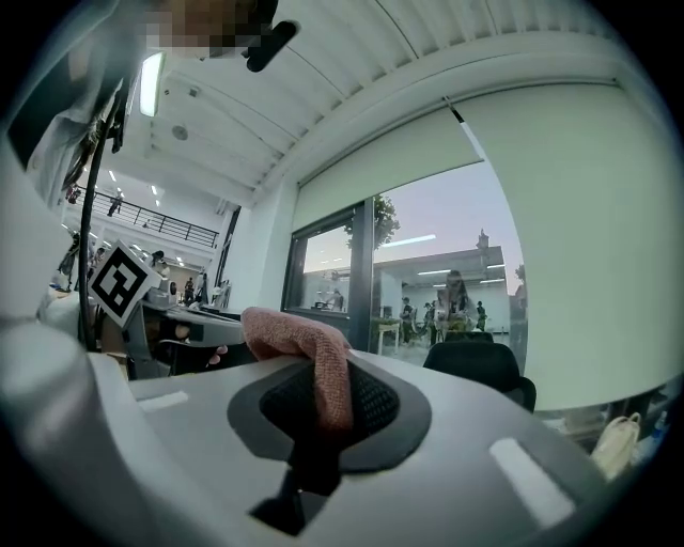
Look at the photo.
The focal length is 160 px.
From the viewpoint of this photo, the spot at column 390, row 298 is 0.9 m away.
In this photo, of the spot at column 416, row 149 and the spot at column 313, row 232, the more distant one is the spot at column 313, row 232.
Of the spot at column 224, row 196 and the spot at column 359, row 286, the more remote from the camera is the spot at column 224, row 196.
The camera is separated from the spot at column 328, row 237 by 1.5 m.
From the look of it, the spot at column 277, row 161 is 1.9 m from the camera.
The straight-line distance between the spot at column 359, row 286 and the spot at column 224, row 196 is 2.6 m.
